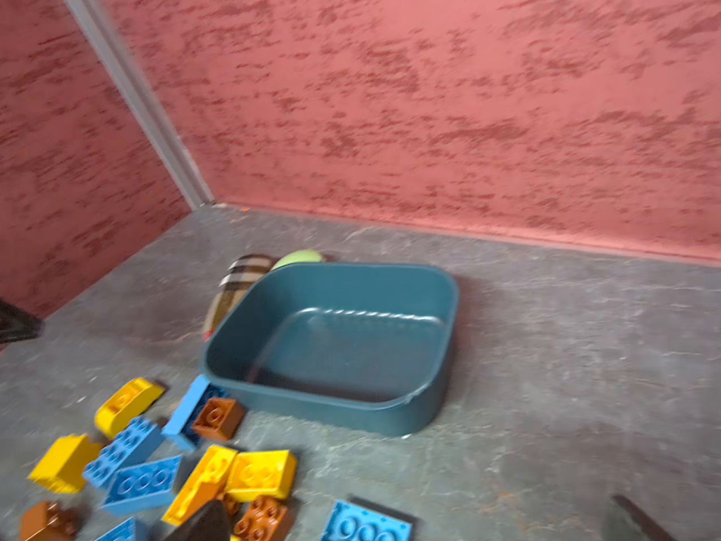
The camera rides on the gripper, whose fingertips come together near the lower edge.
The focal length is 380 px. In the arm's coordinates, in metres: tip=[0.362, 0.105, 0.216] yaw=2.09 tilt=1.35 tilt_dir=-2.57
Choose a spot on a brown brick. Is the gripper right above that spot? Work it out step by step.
Brown brick: at (219, 418)
Spot straight below the gripper: below the image
Offset right in the image ~ -0.223 m
Offset up in the image ~ 0.178 m
Image right, in the arm's axes = (cos(yaw), sin(yaw)) = (cos(2.09), sin(2.09)) = (-0.496, 0.868)
Image up, in the arm's axes = (-sin(yaw), cos(yaw)) = (-0.868, -0.496)
Move = offset right * image right + offset up * image up = -0.223 * (-0.496, 0.868) + 0.178 * (-0.868, -0.496) = (-0.044, -0.282) m
New position = tip + move = (0.362, 0.105) + (-0.044, -0.282) = (0.318, -0.177) m
Length of the move = sqrt((-0.044)**2 + (-0.282)**2) = 0.285 m
Lined up (within 0.02 m)? 0.285 >= 0.02, so no
